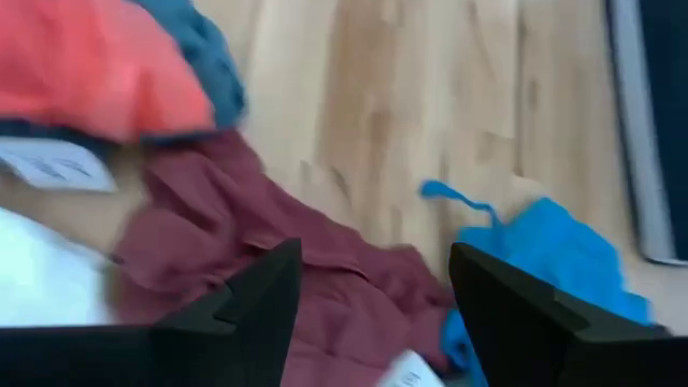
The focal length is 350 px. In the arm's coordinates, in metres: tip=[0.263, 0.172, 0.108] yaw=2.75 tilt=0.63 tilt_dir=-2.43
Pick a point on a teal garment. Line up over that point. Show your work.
Teal garment: at (197, 33)
Where the gripper would land: (314, 259)
Error right in the picture ≈ -0.071 m
Error up in the picture ≈ 0.128 m
Picture right, in the arm's axes = (cos(yaw), sin(yaw)) = (cos(2.75), sin(2.75)) = (-0.924, 0.382)
Picture up, in the arm's axes = (-sin(yaw), cos(yaw)) = (-0.382, -0.924)
Move = error right * picture right + error up * picture up = -0.071 * (-0.924, 0.382) + 0.128 * (-0.382, -0.924) = (0.017, -0.145) m
Goal = tip + move = (0.263, 0.172) + (0.017, -0.145) = (0.280, 0.027) m
Length of the move = sqrt(0.017^2 + (-0.145)^2) = 0.146 m
Lined up before the move (within 0.02 m)? 0.146 >= 0.02, so no
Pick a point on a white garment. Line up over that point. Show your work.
White garment: at (51, 269)
Where the gripper would land: (314, 259)
Error right in the picture ≈ -0.125 m
Error up in the picture ≈ -0.005 m
Picture right, in the arm's axes = (cos(yaw), sin(yaw)) = (cos(2.75), sin(2.75)) = (-0.924, 0.382)
Picture up, in the arm's axes = (-sin(yaw), cos(yaw)) = (-0.382, -0.924)
Move = error right * picture right + error up * picture up = -0.125 * (-0.924, 0.382) + (-0.005) * (-0.382, -0.924) = (0.117, -0.043) m
Goal = tip + move = (0.263, 0.172) + (0.117, -0.043) = (0.380, 0.129) m
Length of the move = sqrt(0.117^2 + (-0.043)^2) = 0.125 m
Lined up before the move (within 0.02 m)? 0.125 >= 0.02, so no
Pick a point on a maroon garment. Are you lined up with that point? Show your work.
Maroon garment: at (220, 215)
Where the gripper would land: (314, 259)
Error right in the picture ≈ -0.051 m
Error up in the picture ≈ 0.020 m
Picture right, in the arm's axes = (cos(yaw), sin(yaw)) = (cos(2.75), sin(2.75)) = (-0.924, 0.382)
Picture up, in the arm's axes = (-sin(yaw), cos(yaw)) = (-0.382, -0.924)
Move = error right * picture right + error up * picture up = -0.051 * (-0.924, 0.382) + 0.020 * (-0.382, -0.924) = (0.039, -0.038) m
Goal = tip + move = (0.263, 0.172) + (0.039, -0.038) = (0.302, 0.134) m
Length of the move = sqrt(0.039^2 + (-0.038)^2) = 0.054 m
Lined up (within 0.02 m)? 0.054 >= 0.02, so no
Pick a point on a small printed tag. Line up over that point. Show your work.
Small printed tag: at (56, 165)
Where the gripper would land: (314, 259)
Error right in the picture ≈ -0.124 m
Error up in the picture ≈ 0.043 m
Picture right, in the arm's axes = (cos(yaw), sin(yaw)) = (cos(2.75), sin(2.75)) = (-0.924, 0.382)
Picture up, in the arm's axes = (-sin(yaw), cos(yaw)) = (-0.382, -0.924)
Move = error right * picture right + error up * picture up = -0.124 * (-0.924, 0.382) + 0.043 * (-0.382, -0.924) = (0.098, -0.087) m
Goal = tip + move = (0.263, 0.172) + (0.098, -0.087) = (0.361, 0.085) m
Length of the move = sqrt(0.098^2 + (-0.087)^2) = 0.131 m
Lined up before the move (within 0.02 m)? 0.131 >= 0.02, so no
